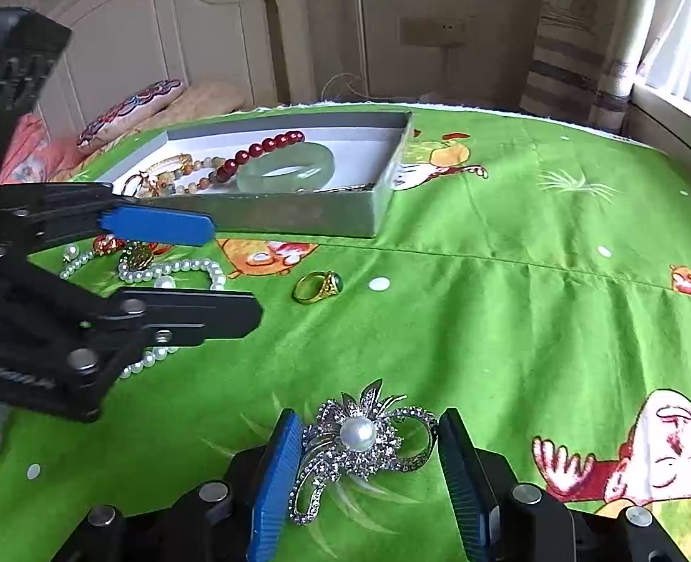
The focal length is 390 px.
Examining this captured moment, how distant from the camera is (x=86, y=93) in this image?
1.202 m

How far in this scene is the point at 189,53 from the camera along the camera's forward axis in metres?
1.056

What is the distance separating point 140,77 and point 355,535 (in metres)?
1.536

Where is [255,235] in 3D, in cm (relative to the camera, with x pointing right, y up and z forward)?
(-6.0, 3.1, 25.0)

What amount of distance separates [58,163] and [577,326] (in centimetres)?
146.3

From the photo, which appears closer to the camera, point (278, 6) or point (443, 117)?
point (443, 117)

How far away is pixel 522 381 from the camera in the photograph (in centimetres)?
14.3

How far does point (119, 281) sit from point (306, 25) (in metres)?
1.046

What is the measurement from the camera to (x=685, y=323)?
0.151 meters

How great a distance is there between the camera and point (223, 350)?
0.580ft

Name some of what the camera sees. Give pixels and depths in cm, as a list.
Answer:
- silver pearl brooch [360,444]: 11.1 cm
- green bedspread [522,313]: 17.1 cm

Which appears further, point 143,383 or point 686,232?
point 686,232

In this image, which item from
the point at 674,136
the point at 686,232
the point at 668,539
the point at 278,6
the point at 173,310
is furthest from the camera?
the point at 278,6

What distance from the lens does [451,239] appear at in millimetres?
223

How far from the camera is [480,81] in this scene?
0.964m

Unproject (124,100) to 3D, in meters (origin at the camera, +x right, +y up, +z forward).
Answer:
(-0.682, 0.574, 0.952)

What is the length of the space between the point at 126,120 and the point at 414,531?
1.136 meters

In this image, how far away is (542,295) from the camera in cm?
18.0
